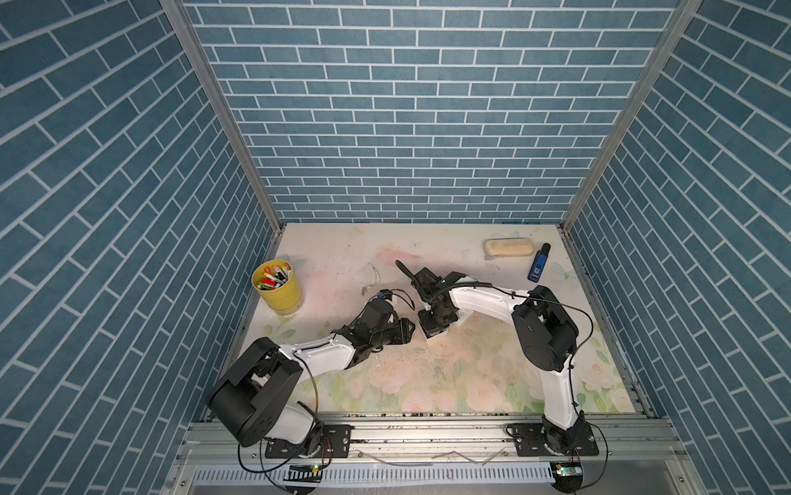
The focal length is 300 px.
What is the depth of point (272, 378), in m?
0.447
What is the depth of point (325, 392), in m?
0.831
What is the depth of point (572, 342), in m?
0.556
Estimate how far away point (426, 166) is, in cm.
106.0
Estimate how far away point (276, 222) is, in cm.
123.0
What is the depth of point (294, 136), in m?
0.976
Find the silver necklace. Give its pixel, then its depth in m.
(363, 290), 1.036 m
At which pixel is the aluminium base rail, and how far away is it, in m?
(369, 444), 0.760 m
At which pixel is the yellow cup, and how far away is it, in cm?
(286, 298), 89.5 cm
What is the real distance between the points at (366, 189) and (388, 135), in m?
0.234
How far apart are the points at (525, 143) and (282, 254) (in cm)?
94.9
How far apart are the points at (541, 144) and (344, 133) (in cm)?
64.7
